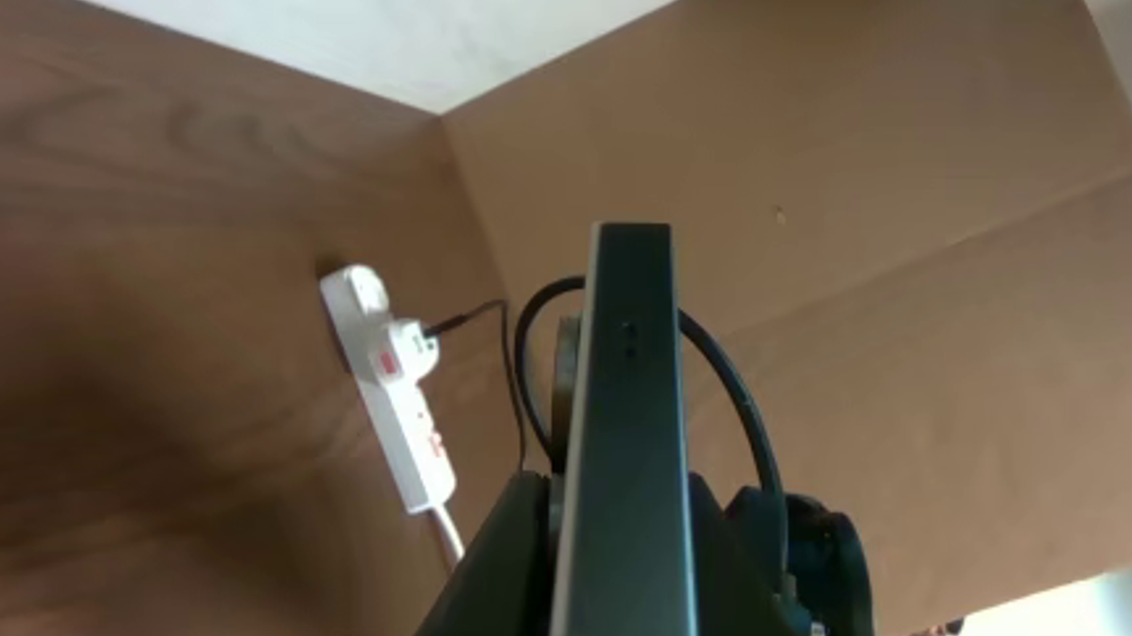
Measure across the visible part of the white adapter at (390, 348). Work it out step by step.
Physical span ≈ 20.6 cm
Edge pixels: (358, 266), (449, 495)
Apparent span = √((449 - 358)² + (495 - 266)²) = 246 px
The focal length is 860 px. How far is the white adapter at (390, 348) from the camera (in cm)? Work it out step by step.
Depth = focal length × physical span / apparent span = 860 × 20.6 / 246 = 72.0 cm
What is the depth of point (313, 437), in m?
0.616
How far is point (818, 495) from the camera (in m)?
0.997
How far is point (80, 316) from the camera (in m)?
0.465
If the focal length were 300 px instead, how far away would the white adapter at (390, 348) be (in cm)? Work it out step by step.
Depth = focal length × physical span / apparent span = 300 × 20.6 / 246 = 25.1 cm
